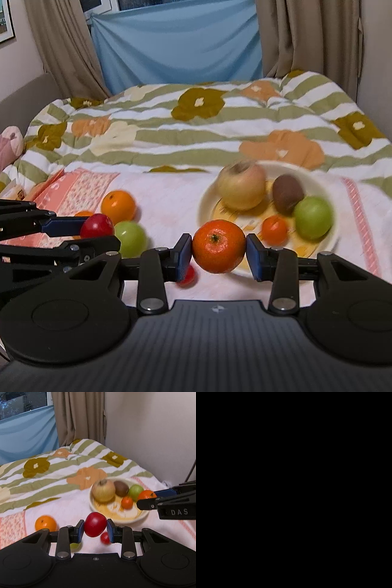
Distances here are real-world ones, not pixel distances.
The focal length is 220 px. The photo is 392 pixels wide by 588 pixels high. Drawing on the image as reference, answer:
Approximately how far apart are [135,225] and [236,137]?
58.6 centimetres

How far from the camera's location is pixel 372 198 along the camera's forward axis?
0.283 m

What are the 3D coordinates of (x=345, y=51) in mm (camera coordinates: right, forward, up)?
(857, 896, 847)

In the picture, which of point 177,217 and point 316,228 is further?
point 177,217

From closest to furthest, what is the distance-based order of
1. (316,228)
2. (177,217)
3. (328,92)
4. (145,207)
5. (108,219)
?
(108,219)
(316,228)
(177,217)
(145,207)
(328,92)

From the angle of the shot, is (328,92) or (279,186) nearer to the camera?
(279,186)

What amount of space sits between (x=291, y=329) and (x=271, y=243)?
235 mm

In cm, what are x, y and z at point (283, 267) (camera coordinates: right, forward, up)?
(3.3, 8.0, -2.8)

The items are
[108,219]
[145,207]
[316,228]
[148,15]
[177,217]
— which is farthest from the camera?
[148,15]

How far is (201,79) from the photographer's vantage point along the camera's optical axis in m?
1.379

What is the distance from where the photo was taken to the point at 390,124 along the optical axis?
0.749m

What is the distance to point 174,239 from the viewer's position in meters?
0.320

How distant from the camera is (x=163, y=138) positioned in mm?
842

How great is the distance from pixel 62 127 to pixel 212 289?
1.133 metres

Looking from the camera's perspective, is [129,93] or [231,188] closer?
[231,188]

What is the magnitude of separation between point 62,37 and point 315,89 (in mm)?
1612

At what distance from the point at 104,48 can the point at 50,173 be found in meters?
1.018

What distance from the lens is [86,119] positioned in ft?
3.478

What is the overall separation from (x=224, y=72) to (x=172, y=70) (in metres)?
0.358

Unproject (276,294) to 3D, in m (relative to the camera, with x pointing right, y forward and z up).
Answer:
(0.024, 0.062, -0.031)

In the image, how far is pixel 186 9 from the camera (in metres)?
1.043

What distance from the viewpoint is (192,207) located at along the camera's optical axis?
0.355 meters

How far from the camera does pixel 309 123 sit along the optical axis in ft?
2.329
